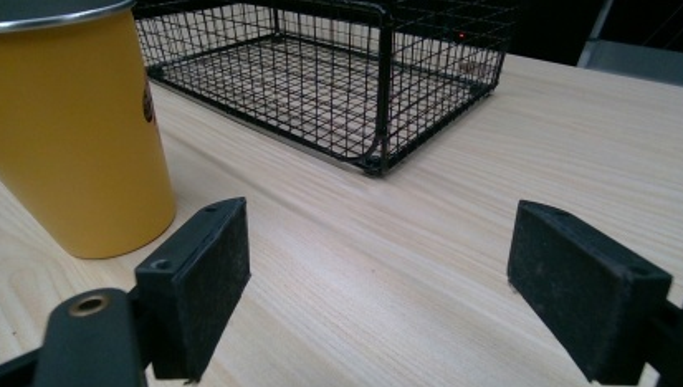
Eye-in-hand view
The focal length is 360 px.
The spot at <14, 310> is how far from the spot at <503, 86>? In cm, please. No need to be exact. Answer: Close to 42cm.
Camera distance of the spot at <22, 152>? In cm, please. No need to be exact. Answer: It's roughly 14cm from the lens.
What depth does the camera see the spot at <257, 85> at? In cm, please. No need to be exact. Answer: The spot at <257, 85> sits about 37cm away.
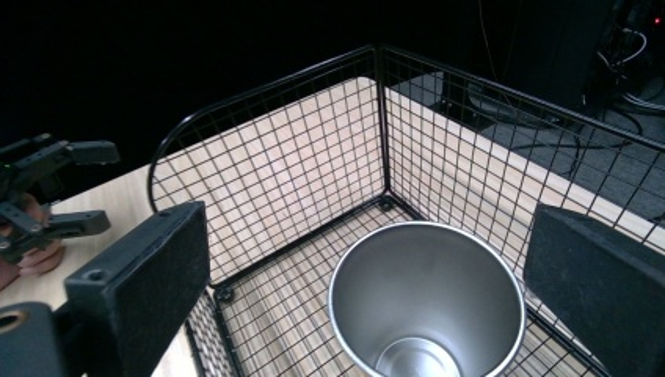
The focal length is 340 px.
The spot at <385, 241> is how far from the spot at <220, 168>? In cm, please. No need to be exact. Answer: Close to 32cm.
Camera distance of the spot at <96, 150>? In cm, please. No need to be exact. Answer: It's roughly 35cm from the lens.
What depth does the camera see the spot at <279, 137> at? In cm, please. No need to be exact. Answer: The spot at <279, 137> sits about 49cm away.
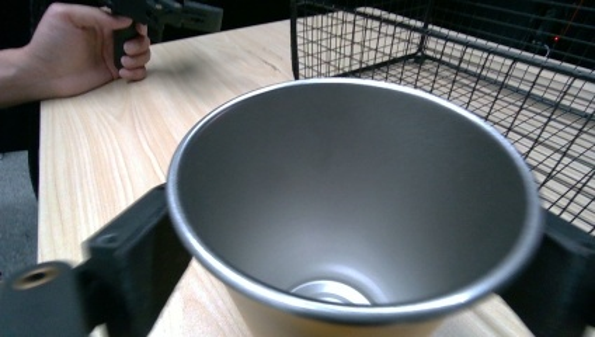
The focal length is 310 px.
The spot at <226, 190> is how far from the spot at <66, 27>? In cm, please. No need to be exact. Answer: Close to 33cm.
Camera distance of the spot at <34, 214>? In cm, please. No need to be exact. Answer: It's roughly 105cm from the lens.
What depth does the camera see the spot at <312, 259> at? In cm, please. No need to be exact. Answer: The spot at <312, 259> sits about 14cm away.
